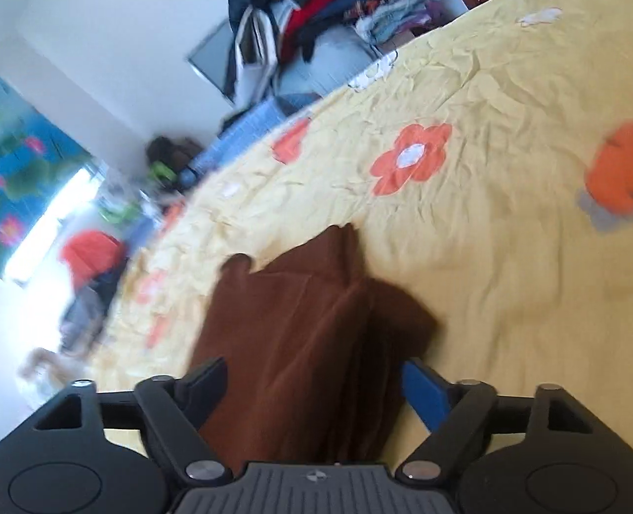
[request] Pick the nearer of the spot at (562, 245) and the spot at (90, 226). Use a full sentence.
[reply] In the comparison between the spot at (562, 245) and the spot at (90, 226), the closer to the camera is the spot at (562, 245).
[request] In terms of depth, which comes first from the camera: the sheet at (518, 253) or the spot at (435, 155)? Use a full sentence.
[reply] Of the sheet at (518, 253) and the spot at (435, 155), nearest the camera position is the sheet at (518, 253).
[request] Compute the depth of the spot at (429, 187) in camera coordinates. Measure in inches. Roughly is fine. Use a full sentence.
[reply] The spot at (429, 187) appears at a camera distance of 11in.
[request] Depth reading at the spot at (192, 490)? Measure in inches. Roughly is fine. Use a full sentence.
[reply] The z-distance from the camera to the spot at (192, 490) is 2in.
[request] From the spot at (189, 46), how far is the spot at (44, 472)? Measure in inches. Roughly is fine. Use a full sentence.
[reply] Measured point to point, the spot at (189, 46) and the spot at (44, 472) are 112in apart.
